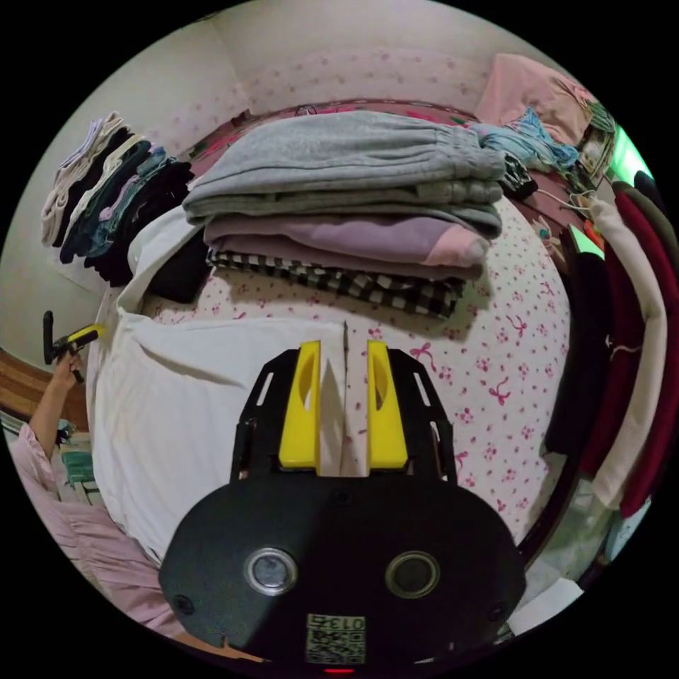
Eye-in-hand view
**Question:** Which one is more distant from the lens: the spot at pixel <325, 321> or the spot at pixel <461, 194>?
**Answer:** spot at pixel <325, 321>

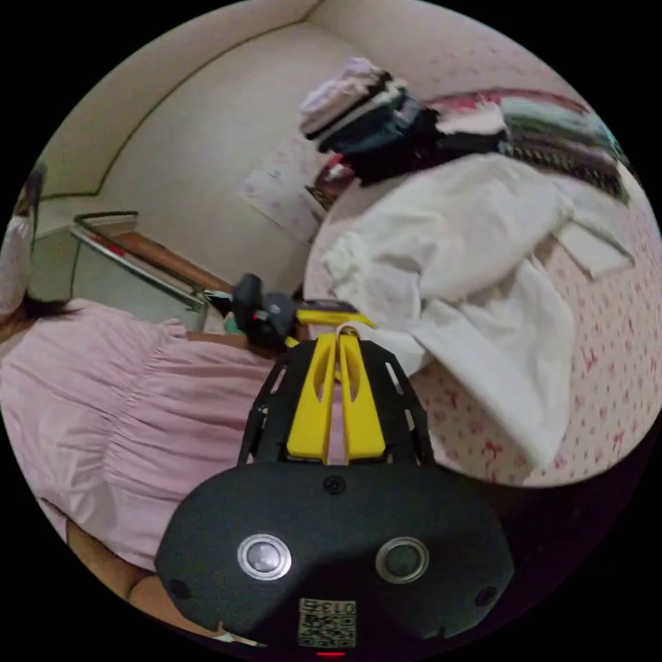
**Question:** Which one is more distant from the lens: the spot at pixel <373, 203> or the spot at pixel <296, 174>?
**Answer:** spot at pixel <296, 174>

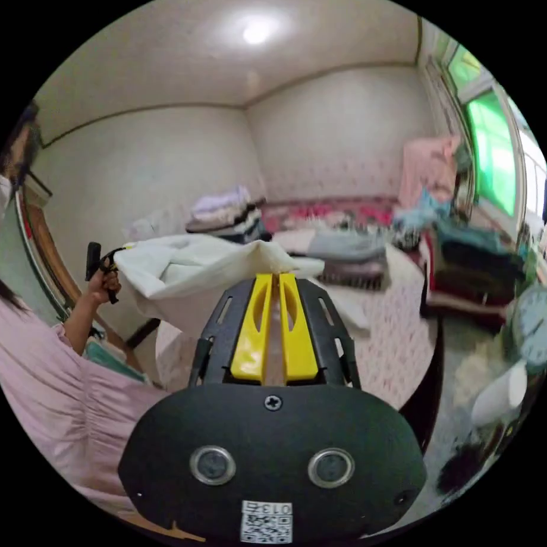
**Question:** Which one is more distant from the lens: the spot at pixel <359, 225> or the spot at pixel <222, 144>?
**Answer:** spot at pixel <222, 144>

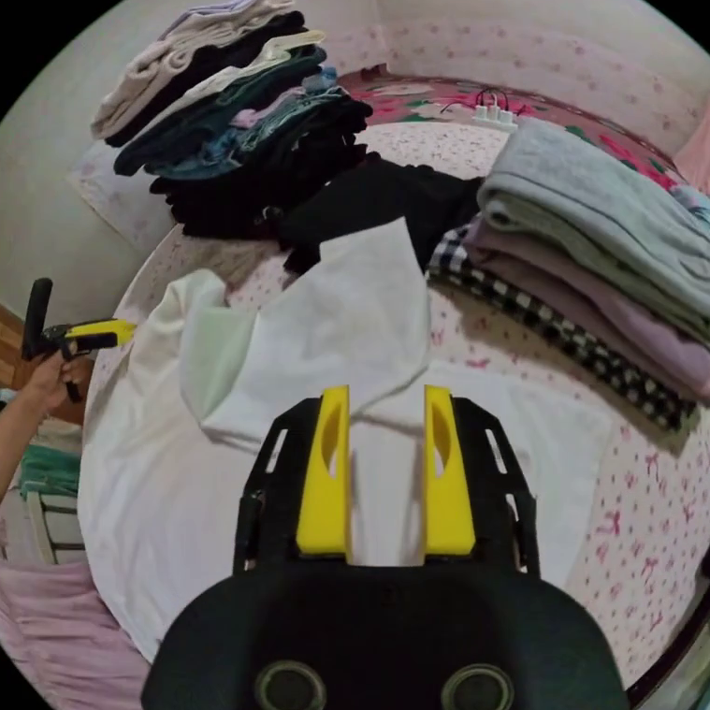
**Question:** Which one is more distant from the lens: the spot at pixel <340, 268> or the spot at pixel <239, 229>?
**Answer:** spot at pixel <239, 229>

